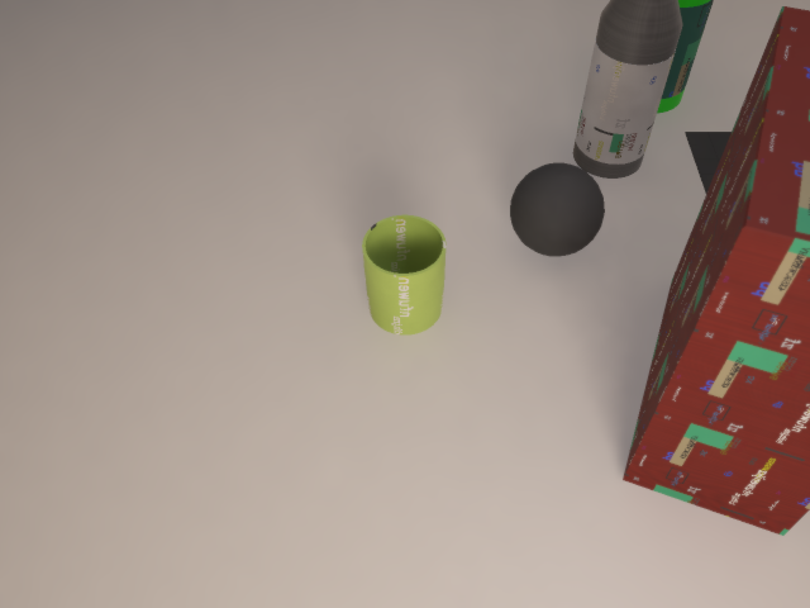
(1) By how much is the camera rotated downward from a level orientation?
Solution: about 51 deg
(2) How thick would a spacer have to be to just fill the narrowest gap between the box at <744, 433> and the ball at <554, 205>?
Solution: about 6cm
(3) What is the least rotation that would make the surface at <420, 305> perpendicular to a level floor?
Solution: about 1 deg
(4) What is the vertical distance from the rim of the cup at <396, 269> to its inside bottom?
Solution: about 6cm
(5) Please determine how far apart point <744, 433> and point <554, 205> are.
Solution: about 20cm
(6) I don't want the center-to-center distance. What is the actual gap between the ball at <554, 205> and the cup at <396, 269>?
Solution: about 6cm
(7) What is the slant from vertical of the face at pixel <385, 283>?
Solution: about 0 deg
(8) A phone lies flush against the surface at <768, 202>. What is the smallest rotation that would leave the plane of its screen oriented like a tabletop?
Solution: about 0 deg
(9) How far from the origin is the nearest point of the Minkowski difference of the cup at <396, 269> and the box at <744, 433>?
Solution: about 14cm
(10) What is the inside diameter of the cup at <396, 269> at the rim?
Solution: about 5cm
